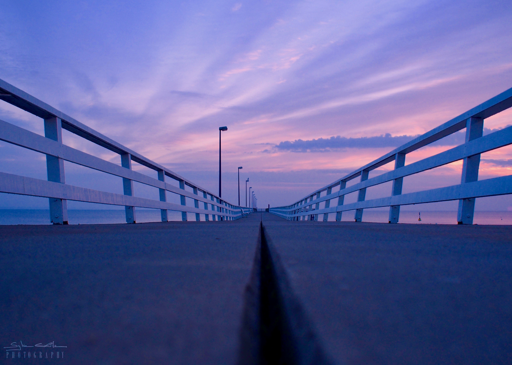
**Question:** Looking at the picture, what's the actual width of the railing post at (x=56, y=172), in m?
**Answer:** Approx. 0.175 meters

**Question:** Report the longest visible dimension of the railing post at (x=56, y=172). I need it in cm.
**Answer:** Approx. 113.7 centimeters

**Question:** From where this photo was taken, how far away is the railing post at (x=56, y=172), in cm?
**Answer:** Approx. 436.5 centimeters

